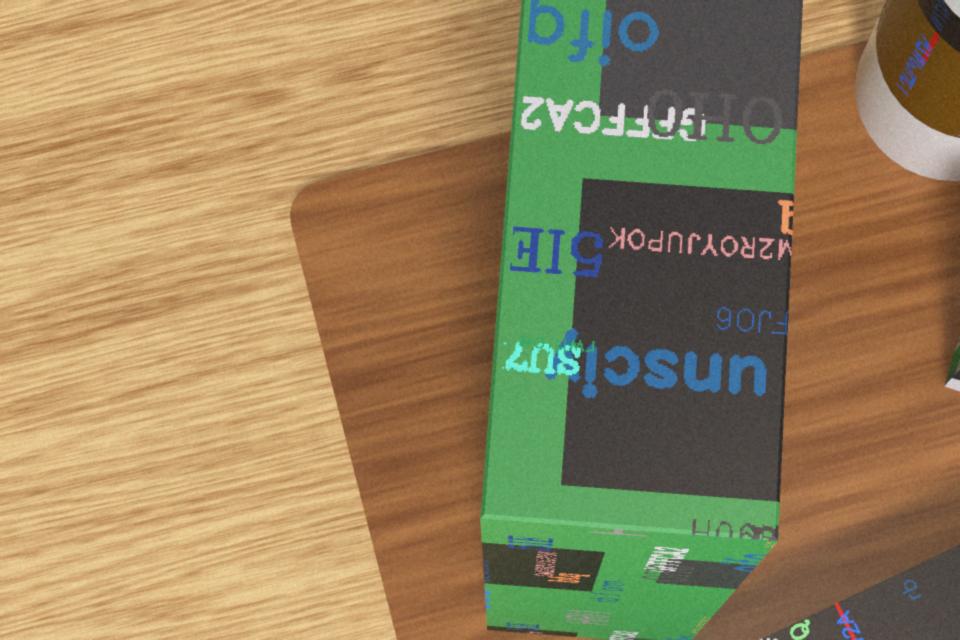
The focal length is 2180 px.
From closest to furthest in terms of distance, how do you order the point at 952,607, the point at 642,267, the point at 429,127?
the point at 642,267, the point at 952,607, the point at 429,127

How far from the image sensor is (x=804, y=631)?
63.6 centimetres

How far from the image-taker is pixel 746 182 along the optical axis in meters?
0.453

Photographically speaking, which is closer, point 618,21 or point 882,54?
point 618,21

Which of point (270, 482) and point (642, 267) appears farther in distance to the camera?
point (270, 482)

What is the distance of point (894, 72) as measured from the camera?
2.100 ft

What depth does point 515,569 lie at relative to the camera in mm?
511

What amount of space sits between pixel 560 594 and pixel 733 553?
101mm

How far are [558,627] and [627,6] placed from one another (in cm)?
22.8

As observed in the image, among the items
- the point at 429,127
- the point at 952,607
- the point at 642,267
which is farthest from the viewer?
the point at 429,127

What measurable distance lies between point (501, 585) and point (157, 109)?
0.230m

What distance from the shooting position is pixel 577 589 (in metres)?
0.539

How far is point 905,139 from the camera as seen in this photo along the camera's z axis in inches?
26.27

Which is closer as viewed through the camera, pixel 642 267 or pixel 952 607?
pixel 642 267

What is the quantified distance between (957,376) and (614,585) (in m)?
0.176

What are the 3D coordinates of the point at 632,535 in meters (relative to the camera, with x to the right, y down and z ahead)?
(0.031, 0.044, 0.444)

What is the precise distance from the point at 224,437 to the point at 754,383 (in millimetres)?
264

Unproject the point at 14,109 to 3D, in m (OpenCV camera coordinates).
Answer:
(-0.148, -0.067, 0.696)

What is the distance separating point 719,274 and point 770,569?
0.228 meters

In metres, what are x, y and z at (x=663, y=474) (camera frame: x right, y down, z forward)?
(0.037, 0.031, 0.439)

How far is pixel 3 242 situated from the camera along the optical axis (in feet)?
2.249

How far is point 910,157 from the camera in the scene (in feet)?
2.221

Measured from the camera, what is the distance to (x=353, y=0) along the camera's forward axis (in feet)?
2.310
